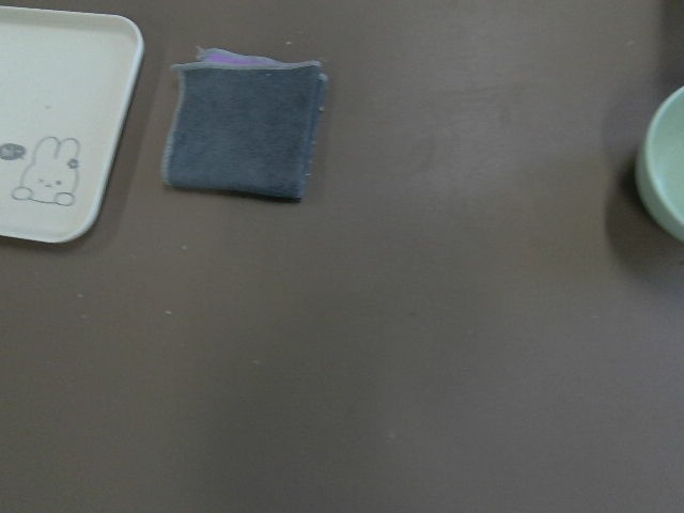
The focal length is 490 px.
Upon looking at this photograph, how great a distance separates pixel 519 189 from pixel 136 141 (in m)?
0.335

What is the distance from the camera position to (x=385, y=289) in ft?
1.295

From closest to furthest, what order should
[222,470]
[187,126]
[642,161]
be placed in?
1. [642,161]
2. [222,470]
3. [187,126]

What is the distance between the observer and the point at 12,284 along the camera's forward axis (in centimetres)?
42.0

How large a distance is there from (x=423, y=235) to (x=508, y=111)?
0.430ft

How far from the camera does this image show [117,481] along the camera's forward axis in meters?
0.378

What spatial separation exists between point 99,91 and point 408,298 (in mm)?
337

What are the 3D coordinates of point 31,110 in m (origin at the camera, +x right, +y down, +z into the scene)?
(-0.287, -0.133, 0.454)

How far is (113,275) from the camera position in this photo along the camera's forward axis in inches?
16.34

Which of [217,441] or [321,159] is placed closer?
[217,441]

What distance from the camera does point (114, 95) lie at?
1.475 feet

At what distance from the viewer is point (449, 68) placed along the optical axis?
1.422 ft

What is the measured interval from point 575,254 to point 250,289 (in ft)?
0.855

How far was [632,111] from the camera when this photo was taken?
411 mm

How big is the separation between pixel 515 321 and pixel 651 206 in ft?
0.415

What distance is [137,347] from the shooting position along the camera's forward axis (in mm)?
400

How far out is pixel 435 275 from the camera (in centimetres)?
39.4

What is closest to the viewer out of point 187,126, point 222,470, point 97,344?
point 222,470

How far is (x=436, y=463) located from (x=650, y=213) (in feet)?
0.844

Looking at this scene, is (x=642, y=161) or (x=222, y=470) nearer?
(x=642, y=161)

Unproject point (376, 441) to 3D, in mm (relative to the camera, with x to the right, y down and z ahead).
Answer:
(25, 140, 369)

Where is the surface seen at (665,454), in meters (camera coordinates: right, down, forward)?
(0.231, 0.144, 0.353)
